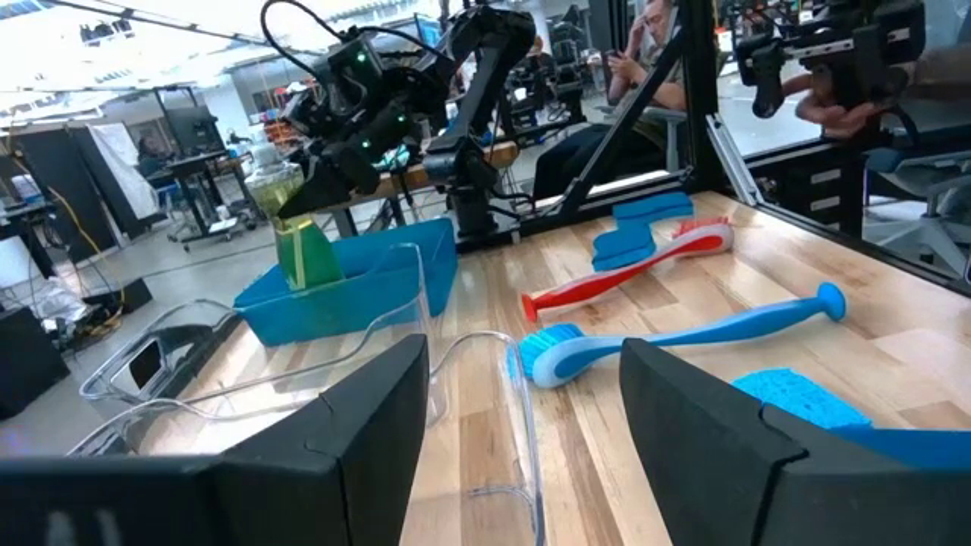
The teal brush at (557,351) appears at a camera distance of 0.403 metres.
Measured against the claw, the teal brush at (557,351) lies right.
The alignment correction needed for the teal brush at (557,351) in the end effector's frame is 0.045 metres right and 0.138 metres down.
